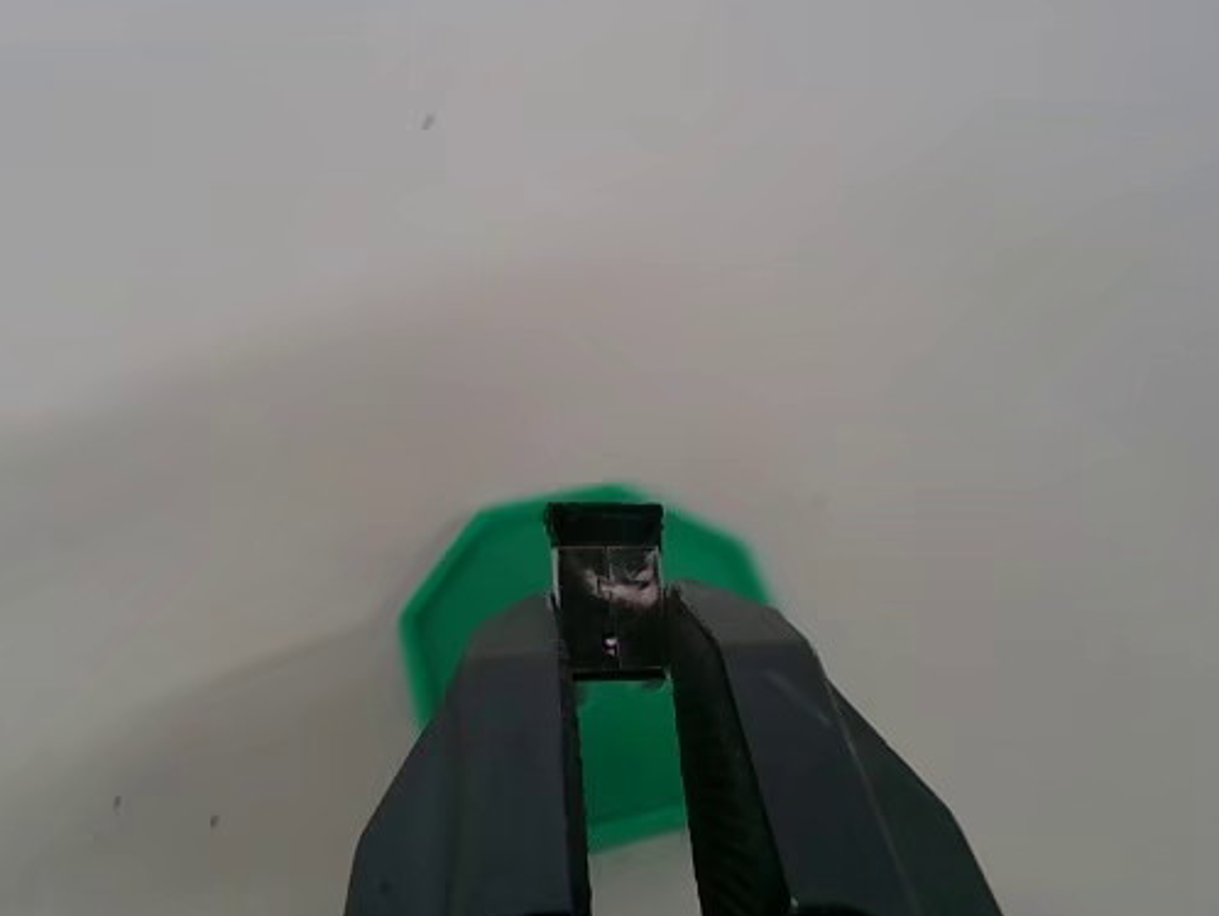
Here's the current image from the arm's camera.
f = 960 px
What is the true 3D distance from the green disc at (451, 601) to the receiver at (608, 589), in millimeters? Around 28 mm
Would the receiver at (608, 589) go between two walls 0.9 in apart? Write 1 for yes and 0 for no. 1
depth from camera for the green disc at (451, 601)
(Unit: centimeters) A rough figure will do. Around 12 cm
